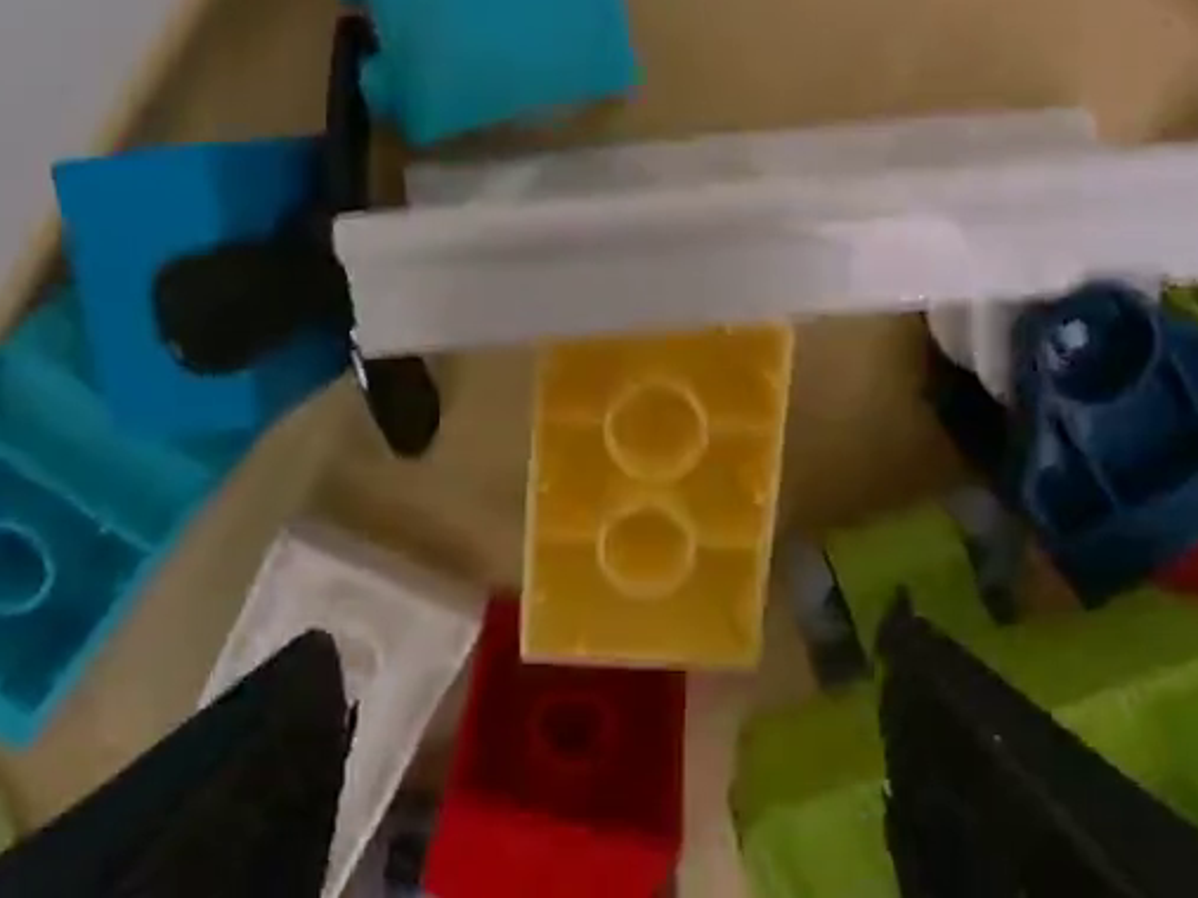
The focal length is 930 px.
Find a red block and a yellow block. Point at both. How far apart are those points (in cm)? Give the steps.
Red block: at (561, 757), depth ≈ 13.2 cm
Yellow block: at (650, 532), depth ≈ 12.3 cm
Difference across the image ≈ 3.6 cm
Depth difference = 13.2 - 12.3 = 0.9 cm
Distance = √(difference across the image² + depth difference²) = √(3.6² + 0.9²) = 3.7 cm
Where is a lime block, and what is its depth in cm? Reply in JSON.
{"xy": [1163, 738], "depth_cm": 10.7}
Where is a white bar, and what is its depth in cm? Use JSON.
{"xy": [816, 242], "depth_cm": 9.8}
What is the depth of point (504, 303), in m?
0.098
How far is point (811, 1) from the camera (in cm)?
12.9
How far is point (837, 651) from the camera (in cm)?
13.7
